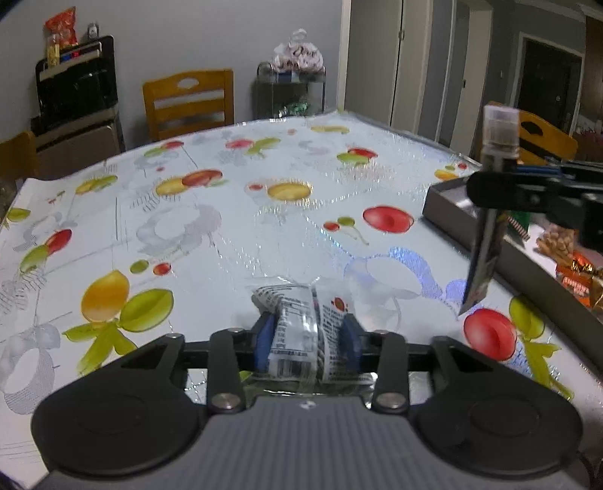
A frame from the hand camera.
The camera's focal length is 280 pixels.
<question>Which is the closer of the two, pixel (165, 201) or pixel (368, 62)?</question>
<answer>pixel (165, 201)</answer>
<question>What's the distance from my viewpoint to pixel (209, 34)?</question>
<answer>1026 millimeters</answer>
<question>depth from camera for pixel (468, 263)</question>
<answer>252 millimeters</answer>
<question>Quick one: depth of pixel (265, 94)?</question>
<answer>1338 millimeters</answer>
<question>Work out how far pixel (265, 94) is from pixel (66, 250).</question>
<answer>1385 millimeters</answer>
